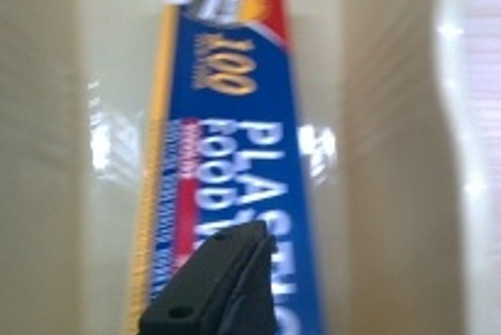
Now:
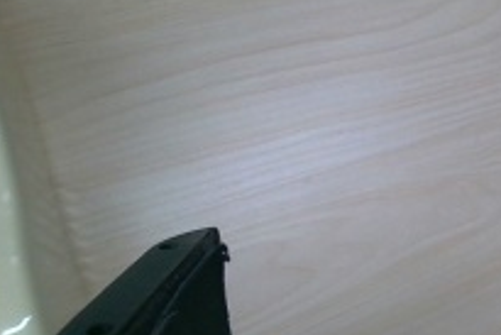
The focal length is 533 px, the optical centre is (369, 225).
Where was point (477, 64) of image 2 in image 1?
out of view
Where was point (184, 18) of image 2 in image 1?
out of view
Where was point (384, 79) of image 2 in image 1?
out of view
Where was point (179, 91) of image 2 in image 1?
hidden
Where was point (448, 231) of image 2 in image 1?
out of view
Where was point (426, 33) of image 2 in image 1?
out of view
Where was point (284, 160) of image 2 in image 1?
out of view
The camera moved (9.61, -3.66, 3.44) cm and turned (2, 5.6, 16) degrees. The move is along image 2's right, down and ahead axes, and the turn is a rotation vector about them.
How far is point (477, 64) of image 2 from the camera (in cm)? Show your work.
Same point in image 1: out of view, so can't triangulate
Depth by eye ≈ 35.7 cm
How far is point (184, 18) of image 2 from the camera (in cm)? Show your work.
Same point in image 1: out of view, so can't triangulate
Depth by eye ≈ 30.1 cm
